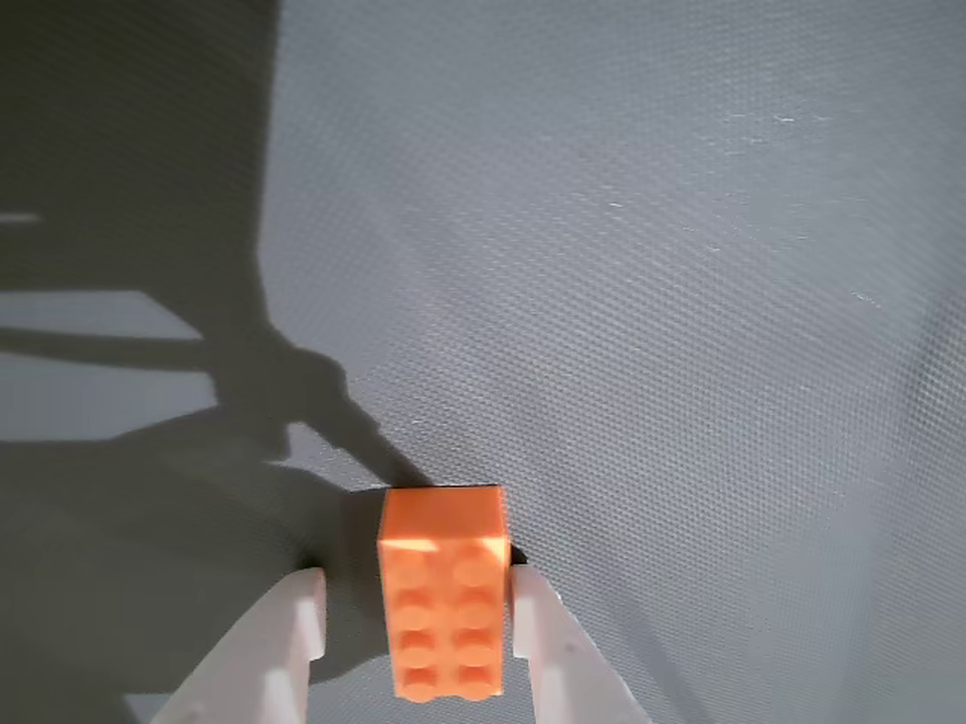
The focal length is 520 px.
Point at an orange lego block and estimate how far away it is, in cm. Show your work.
Position in the image: (444, 539)
Opposite edges: (384, 595), (504, 595)
Size in the image = 504 - 384 = 120 px
Actual size ≈ 2.2 cm
Depth = focal length · actual size / size in the image = 520 · 2.2 / 120 = 9.5 cm
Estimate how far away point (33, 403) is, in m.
0.094
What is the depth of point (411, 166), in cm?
7.9
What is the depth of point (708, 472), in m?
0.102
